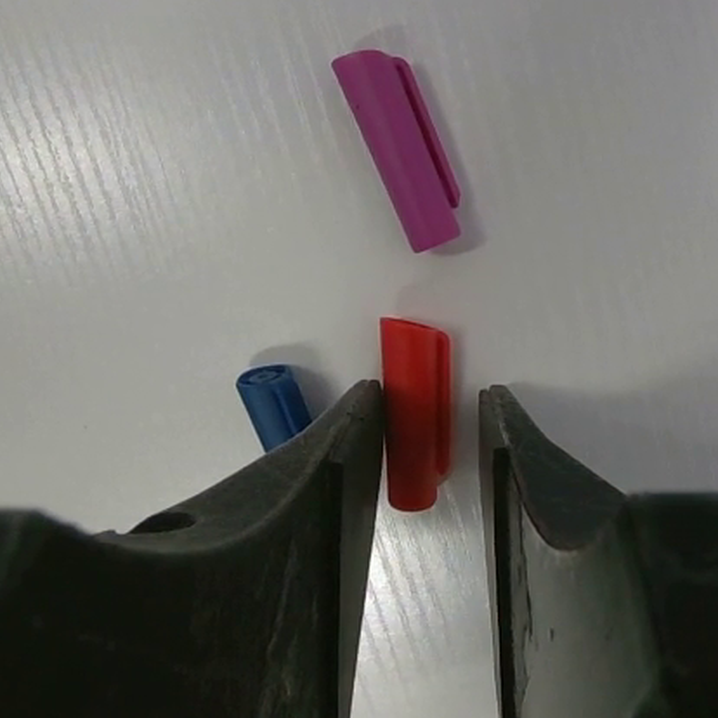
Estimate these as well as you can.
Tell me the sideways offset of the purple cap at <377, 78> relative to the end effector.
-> left by 0.013 m
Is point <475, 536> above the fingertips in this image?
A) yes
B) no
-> B) no
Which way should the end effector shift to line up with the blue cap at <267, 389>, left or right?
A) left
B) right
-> A) left
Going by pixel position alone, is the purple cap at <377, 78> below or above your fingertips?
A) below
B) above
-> B) above
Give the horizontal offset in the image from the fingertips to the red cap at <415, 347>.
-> left by 0.006 m
